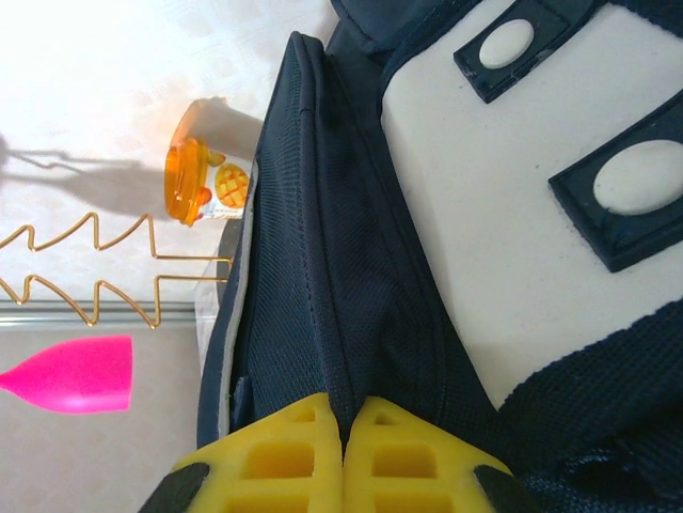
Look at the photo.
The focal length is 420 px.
How far does the point at [464, 113] sit from the navy fabric @ [342, 310]? Answer in inches. Round it. Reply in plain English.
=> About 2 inches.
How far does the point at [524, 285] sit from the point at [318, 24]? Answer in inches. Round it. Reply in plain English.
=> About 15 inches.
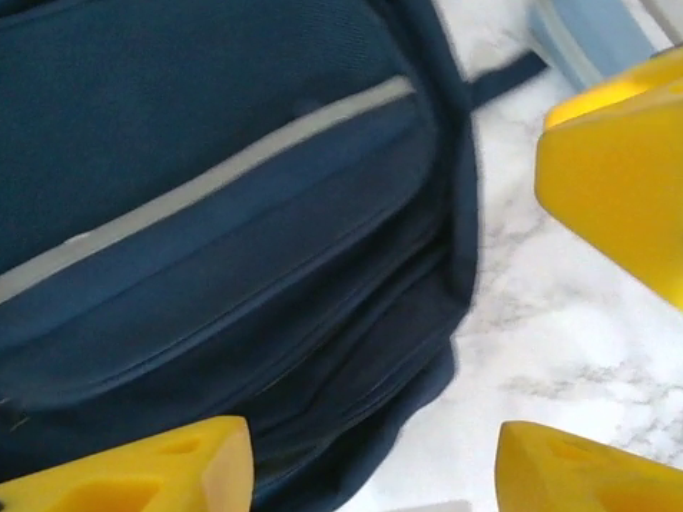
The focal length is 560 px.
How far does the point at [623, 63] sit from the point at [196, 15]? Answer in inches. Round it. Reply in plain English.
=> About 13 inches.
How far does the point at [556, 206] sit from the grey-blue pencil case @ [593, 27]? Answer in inches. Round it. Reply in plain English.
=> About 16 inches.
